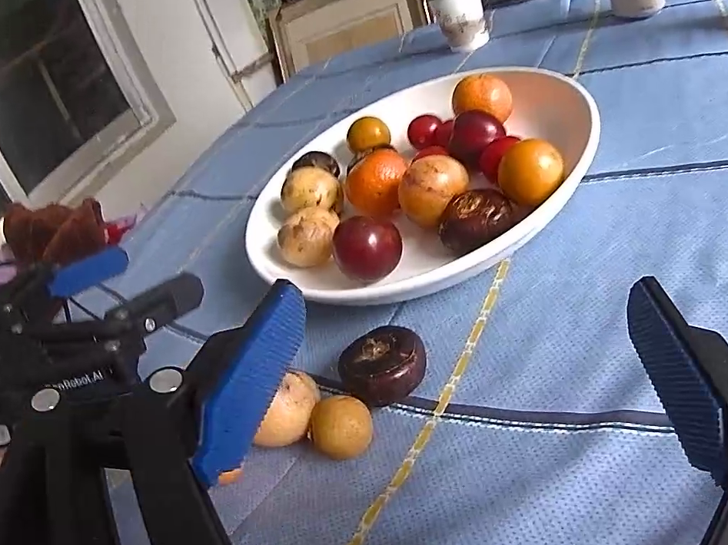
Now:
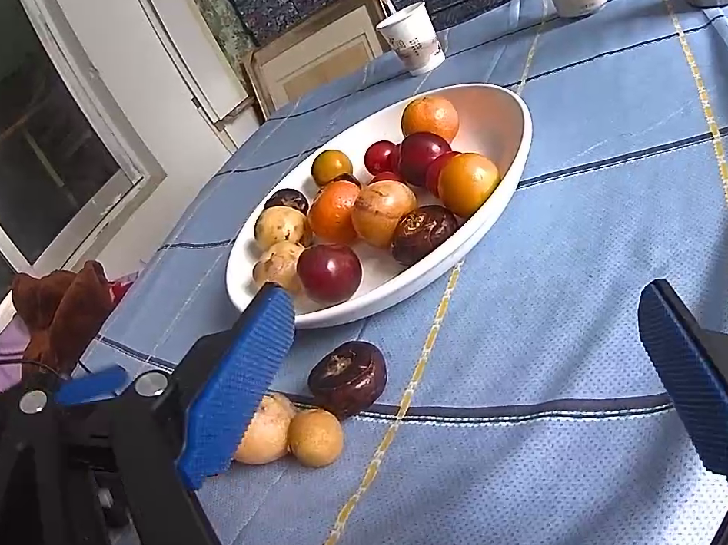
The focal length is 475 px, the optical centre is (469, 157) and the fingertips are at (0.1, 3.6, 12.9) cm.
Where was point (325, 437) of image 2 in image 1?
[355, 429]
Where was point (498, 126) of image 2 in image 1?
[559, 115]
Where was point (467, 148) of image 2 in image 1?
[526, 134]
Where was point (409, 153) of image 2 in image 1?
[463, 130]
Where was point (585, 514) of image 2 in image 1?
[648, 534]
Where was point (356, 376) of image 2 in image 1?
[396, 364]
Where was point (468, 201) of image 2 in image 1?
[531, 189]
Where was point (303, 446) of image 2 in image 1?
[328, 435]
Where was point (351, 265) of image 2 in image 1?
[393, 242]
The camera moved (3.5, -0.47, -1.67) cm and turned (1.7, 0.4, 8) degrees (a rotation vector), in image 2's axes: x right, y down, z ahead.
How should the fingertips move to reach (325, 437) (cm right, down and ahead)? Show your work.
Match in image 1: (355, 429)
Lens distortion: too large to triangulate
Estimated depth ≈ 18.4 cm
Right of the camera ≈ -6.6 cm
Down from the camera ≈ 13.0 cm
Offset = (right, down, depth) - fingertips = (-6.6, 13.0, 18.4) - (0.1, 3.6, 12.9) = (-6.7, 9.4, 5.5) cm
Would closing now pinch that exact spot? no
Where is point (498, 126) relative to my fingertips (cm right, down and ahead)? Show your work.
Match in image 1: (559, 115)
Lens distortion: small
Corrected for the turn = (559, 115) rotated by (-1.7, -0.4, -8) degrees = (550, 117)
Shift in x = 550 - 498 = 52 px
Pixels from centre = 550 - 469 = 81 px
Depth = (focal length * move right - pixels from centre * move ahead) / shift = (475 * 3.5 - 81 * (-1.67)) / 52 = (1662.5 - (-135.27)) / 52 = 1797.77 / 52 = 34.6 cm
Right of the camera = (x - centre x) * depth / focal length = (498 - 469) * 34.6 / 475 = 2.1 cm
Down from the camera = (y - centre y) * depth / focal length = (126 - 157) * 34.6 / 475 = -2.3 cm
Offset = (right, down, depth) - fingertips = (2.1, -2.3, 34.6) - (0.1, 3.6, 12.9) = (2.0, -5.9, 21.7) cm
Would closing now pinch that exact spot? no
